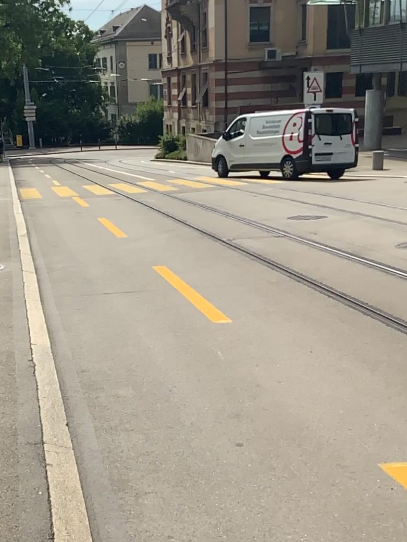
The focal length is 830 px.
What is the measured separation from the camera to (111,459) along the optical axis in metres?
3.77

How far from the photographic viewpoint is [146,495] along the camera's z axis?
3421mm

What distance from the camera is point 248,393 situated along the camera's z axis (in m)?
4.61

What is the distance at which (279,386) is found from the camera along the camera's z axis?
470 centimetres

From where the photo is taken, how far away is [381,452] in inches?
152

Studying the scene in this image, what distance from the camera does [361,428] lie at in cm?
412

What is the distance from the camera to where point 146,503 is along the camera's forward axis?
11.0 ft
